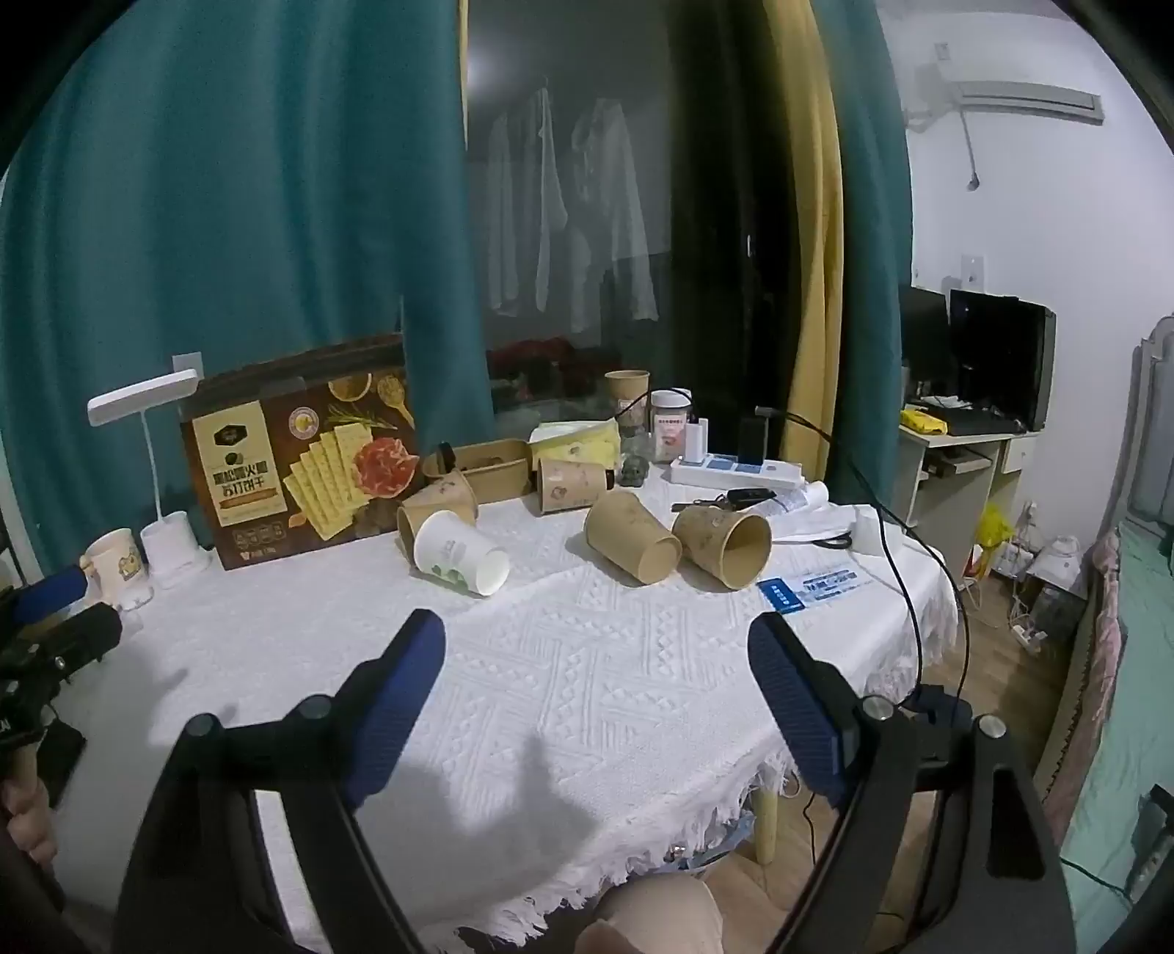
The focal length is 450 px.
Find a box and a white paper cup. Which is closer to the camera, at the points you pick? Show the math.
Box: pixel (303, 455), depth ≈ 48.1 cm
White paper cup: pixel (454, 551), depth ≈ 41.7 cm
Compare the depths: 41.7 < 48.1
Answer: white paper cup
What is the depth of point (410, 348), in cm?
60.4
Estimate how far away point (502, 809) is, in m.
0.220
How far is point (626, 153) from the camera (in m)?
1.110
